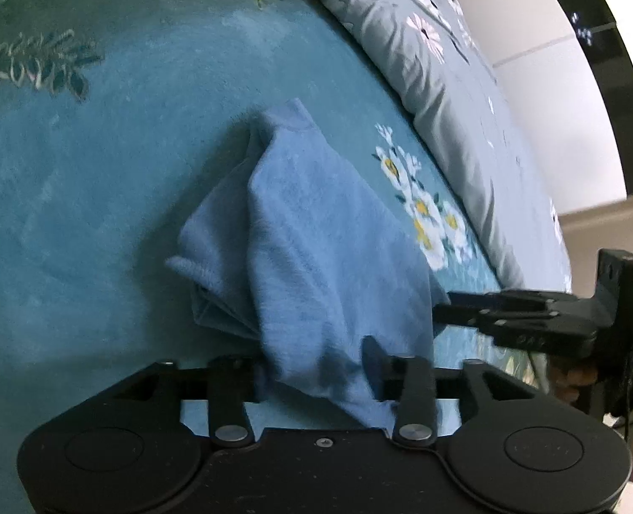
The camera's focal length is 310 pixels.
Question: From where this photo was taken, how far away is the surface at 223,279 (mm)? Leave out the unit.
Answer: 134

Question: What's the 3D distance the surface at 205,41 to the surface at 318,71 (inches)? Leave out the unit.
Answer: 5.2

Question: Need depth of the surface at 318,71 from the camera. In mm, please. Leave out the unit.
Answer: 298

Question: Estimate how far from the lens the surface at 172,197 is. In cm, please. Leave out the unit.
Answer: 17.6

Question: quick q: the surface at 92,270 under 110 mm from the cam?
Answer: No

